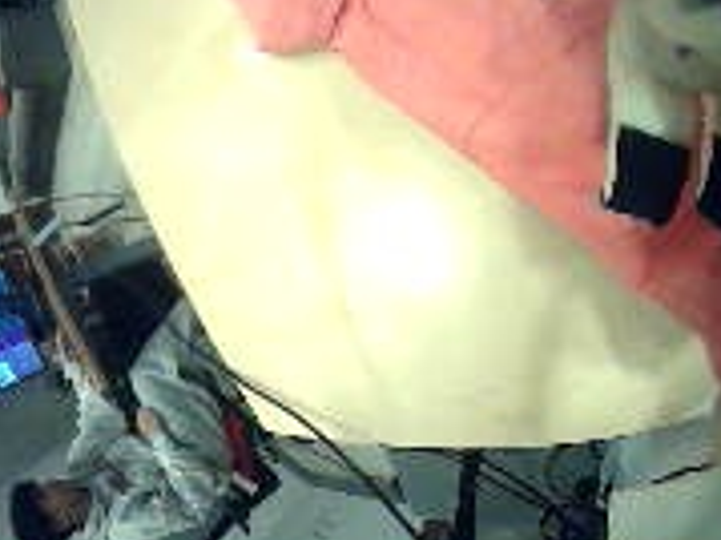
**How far away does point column 380, row 255 sit from the point where this was shot in cm? No need to be exact.**
The scene depth at point column 380, row 255 is 20 cm.

**Where along the depth axis is point column 114, row 284, counting from the camera in cm? No need to be exact.**
From the viewpoint of this photo, point column 114, row 284 is 140 cm away.

**Any idea how far point column 114, row 284 is from point column 352, row 78 in cm? No need to be exact.**
The segment joining point column 114, row 284 and point column 352, row 78 has a length of 190 cm.

**Which is nearer in depth, point column 66, row 388 or point column 352, row 78?**
Comparing how far point column 66, row 388 and point column 352, row 78 are from the camera, the nearer is point column 352, row 78.

